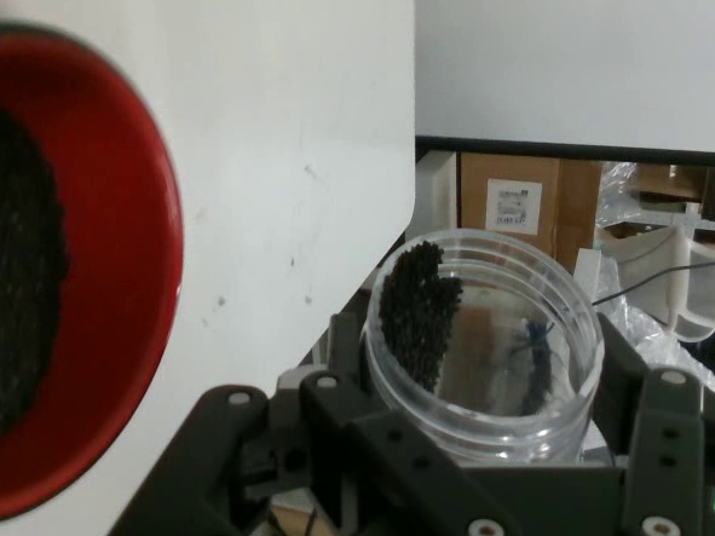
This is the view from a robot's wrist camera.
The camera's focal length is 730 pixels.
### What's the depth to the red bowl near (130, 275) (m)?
0.302

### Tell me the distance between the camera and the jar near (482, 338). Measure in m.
0.217

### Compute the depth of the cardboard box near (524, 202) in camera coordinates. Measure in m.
1.344

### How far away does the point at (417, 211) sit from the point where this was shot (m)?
1.243

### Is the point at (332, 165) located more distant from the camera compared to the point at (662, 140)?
no

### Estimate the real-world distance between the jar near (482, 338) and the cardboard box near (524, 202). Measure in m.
1.167

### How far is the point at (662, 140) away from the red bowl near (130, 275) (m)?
0.954

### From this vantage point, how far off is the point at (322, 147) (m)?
0.571

